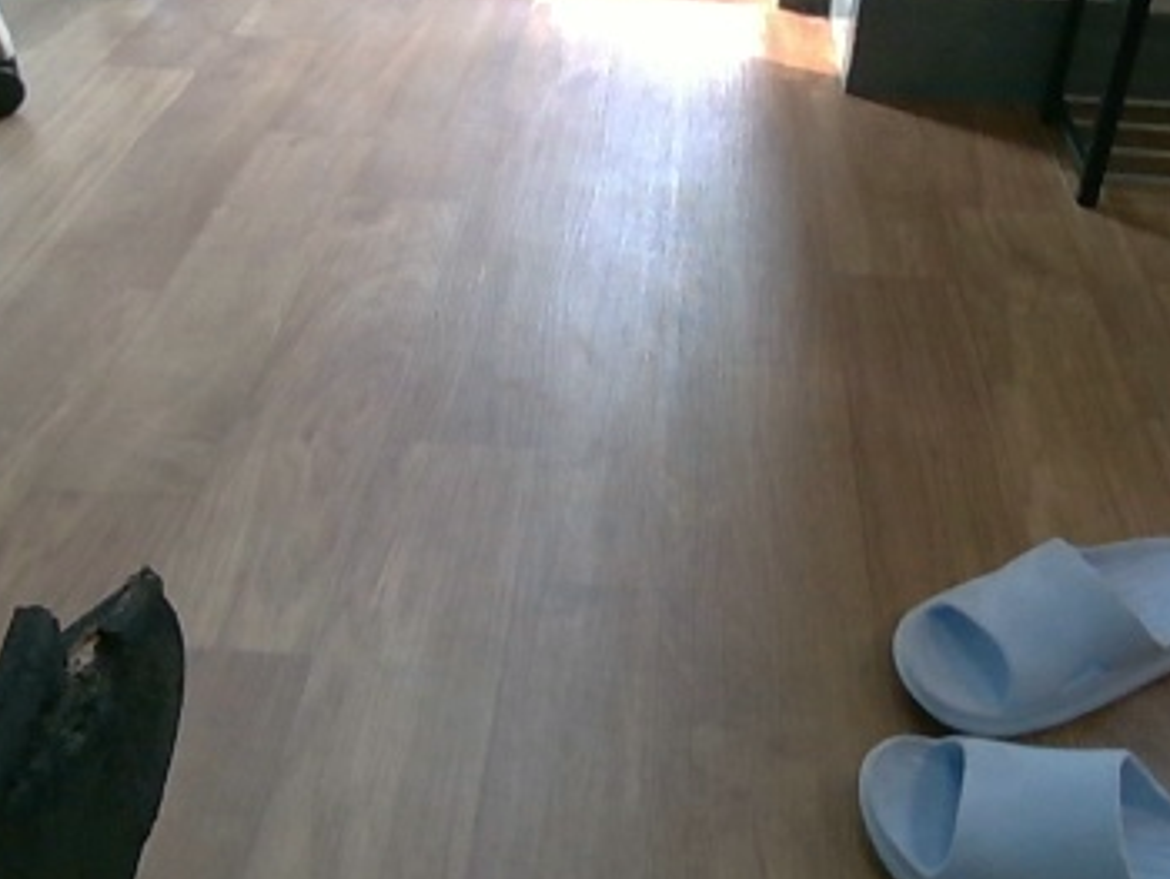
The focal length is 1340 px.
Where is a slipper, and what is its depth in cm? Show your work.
Pixel: (1047, 640)
Endpoints: (1040, 545), (1109, 700)
Apparent size = √((1109 - 1040)² + (700 - 545)²) = 170 px
Real size ≈ 9.3 cm
Distance = focal length · real size / apparent size = 1340 · 9.3 / 170 = 73.3 cm
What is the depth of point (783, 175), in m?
1.250
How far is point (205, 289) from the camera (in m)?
1.081
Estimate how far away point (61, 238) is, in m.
1.153
